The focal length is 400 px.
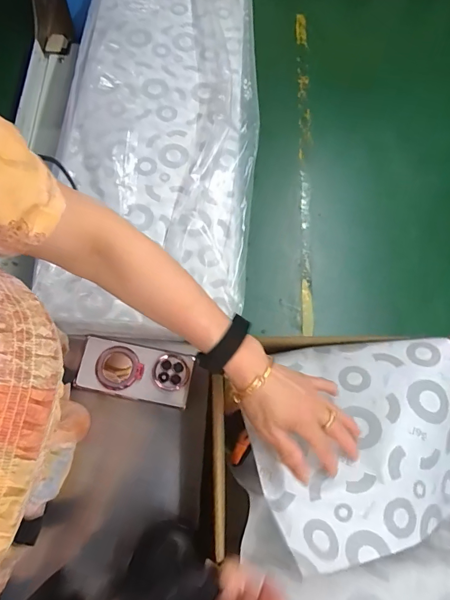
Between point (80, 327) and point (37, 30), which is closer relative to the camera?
point (80, 327)

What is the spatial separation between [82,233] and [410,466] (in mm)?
407

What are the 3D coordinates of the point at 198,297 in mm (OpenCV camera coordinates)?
(-28, -3, 395)

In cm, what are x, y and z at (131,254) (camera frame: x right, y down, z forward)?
(-8.9, -4.2, 36.7)

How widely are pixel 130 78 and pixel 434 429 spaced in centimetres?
70.3

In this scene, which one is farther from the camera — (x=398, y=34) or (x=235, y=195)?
(x=398, y=34)

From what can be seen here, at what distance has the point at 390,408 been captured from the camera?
472 millimetres

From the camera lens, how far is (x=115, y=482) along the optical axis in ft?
2.603

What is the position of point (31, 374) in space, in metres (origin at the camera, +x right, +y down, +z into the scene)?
(-0.136, 0.052, 0.270)

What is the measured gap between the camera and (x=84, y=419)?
1.638ft

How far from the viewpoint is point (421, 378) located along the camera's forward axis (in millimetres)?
490

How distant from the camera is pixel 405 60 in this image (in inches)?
38.61

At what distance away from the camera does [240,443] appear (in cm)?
52.7

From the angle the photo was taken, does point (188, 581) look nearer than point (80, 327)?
Yes

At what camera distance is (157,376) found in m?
0.555

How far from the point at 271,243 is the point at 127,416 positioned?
0.436m

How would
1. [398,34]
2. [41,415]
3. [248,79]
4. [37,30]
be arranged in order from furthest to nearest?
[398,34] > [37,30] > [248,79] > [41,415]

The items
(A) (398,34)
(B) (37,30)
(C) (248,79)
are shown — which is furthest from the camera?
(A) (398,34)

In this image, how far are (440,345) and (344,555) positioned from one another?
26.6 cm

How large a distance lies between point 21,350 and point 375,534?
377 mm

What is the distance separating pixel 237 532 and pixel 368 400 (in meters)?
0.213

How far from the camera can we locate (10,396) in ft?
0.820

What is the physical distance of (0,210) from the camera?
23.8 cm
